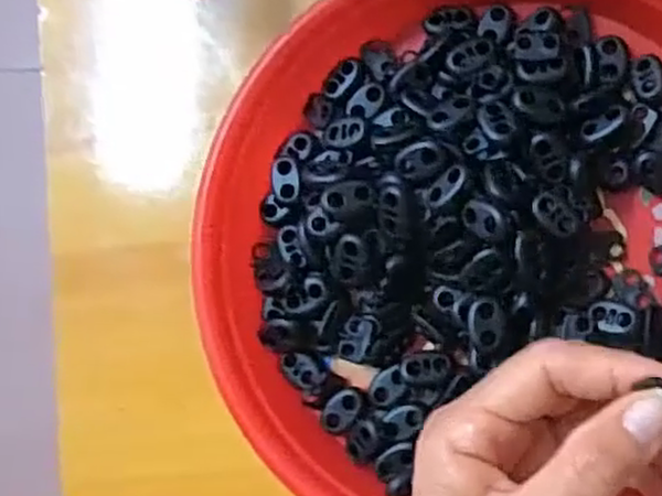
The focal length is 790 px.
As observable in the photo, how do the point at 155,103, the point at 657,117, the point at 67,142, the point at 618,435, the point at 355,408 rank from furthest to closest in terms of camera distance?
the point at 155,103, the point at 67,142, the point at 355,408, the point at 657,117, the point at 618,435

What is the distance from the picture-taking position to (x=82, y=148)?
0.404m

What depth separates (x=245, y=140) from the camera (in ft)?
1.108

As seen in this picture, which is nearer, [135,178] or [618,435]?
[618,435]

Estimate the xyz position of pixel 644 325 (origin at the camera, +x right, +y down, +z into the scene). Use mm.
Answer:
(117, 29, 281)

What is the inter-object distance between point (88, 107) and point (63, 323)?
103 mm

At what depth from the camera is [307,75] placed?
1.120 ft

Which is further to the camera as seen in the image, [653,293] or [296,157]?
[296,157]

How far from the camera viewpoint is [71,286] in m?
0.384

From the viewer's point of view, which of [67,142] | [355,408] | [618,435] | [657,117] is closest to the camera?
[618,435]

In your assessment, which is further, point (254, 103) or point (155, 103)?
point (155, 103)

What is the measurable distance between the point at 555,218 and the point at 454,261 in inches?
1.65

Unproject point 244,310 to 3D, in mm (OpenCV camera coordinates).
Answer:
(-33, 25, 339)

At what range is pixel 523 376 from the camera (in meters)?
0.236

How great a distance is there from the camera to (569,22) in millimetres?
313

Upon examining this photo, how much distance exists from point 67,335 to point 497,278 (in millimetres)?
199

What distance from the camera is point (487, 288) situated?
0.954ft

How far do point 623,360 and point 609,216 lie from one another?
9.1 cm

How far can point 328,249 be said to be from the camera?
32.5cm

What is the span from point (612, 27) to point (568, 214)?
8.6 centimetres

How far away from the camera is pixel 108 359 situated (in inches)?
15.57

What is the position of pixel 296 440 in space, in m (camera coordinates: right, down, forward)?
(-0.012, 0.076, 0.323)

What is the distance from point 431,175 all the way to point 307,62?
77 millimetres
